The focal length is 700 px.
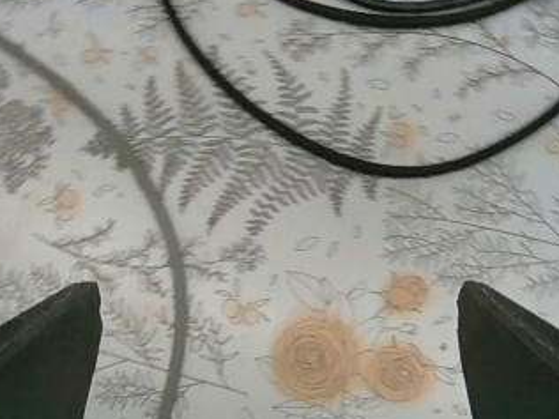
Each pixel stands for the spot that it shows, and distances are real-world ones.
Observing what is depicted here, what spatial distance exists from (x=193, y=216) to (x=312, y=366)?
0.319 feet

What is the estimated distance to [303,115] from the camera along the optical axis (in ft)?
1.196

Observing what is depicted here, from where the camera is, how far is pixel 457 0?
0.359 metres

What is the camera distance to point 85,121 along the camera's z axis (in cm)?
37.4

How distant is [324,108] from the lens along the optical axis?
36.4cm

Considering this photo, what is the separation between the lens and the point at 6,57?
384 millimetres

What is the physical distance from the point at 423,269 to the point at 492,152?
6.8 centimetres

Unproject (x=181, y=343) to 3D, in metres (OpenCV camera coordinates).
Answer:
(-0.050, 0.068, 0.351)

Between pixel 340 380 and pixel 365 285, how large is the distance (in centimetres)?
4.9

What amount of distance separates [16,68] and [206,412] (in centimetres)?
21.2

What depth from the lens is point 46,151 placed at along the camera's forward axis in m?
0.373

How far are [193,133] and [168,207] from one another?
0.136 feet

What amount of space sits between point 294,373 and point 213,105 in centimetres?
14.5

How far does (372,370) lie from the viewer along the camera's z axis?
1.120 feet

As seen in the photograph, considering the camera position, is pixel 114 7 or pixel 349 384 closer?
pixel 349 384

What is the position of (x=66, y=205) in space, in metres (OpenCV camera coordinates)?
(-0.113, -0.002, 0.367)

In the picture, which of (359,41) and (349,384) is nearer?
(349,384)

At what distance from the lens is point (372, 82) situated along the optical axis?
364 millimetres

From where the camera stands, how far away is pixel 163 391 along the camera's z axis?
1.141 feet

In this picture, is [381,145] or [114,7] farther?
[114,7]

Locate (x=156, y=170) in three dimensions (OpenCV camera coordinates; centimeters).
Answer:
(-6.5, -2.0, 36.6)
